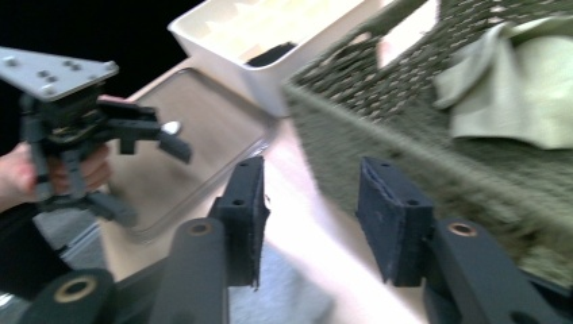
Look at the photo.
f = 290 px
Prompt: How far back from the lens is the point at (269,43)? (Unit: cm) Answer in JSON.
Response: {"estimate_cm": 44.6}

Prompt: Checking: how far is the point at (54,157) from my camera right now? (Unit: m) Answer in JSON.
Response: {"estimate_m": 0.248}

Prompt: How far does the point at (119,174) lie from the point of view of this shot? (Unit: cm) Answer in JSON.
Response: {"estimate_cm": 38.2}

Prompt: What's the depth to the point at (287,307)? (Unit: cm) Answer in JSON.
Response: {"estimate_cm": 21.3}

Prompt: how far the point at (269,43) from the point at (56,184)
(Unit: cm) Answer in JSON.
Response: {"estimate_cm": 33.0}

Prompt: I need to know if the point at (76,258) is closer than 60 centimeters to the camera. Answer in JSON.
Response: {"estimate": false}

